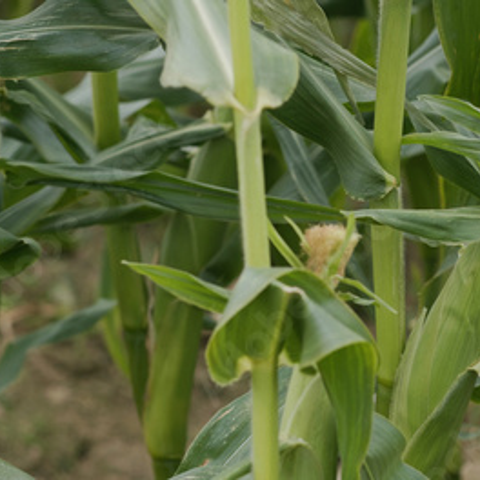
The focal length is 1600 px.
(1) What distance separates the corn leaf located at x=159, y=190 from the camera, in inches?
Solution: 48.6 in.
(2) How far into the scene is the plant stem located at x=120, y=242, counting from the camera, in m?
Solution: 1.469 m.
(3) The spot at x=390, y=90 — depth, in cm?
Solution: 109.7 cm.
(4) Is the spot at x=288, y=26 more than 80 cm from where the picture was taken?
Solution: Yes.
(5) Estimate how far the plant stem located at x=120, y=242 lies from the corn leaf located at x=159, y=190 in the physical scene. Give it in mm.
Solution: 246 mm.
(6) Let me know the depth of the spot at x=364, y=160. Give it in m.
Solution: 1.114 m.
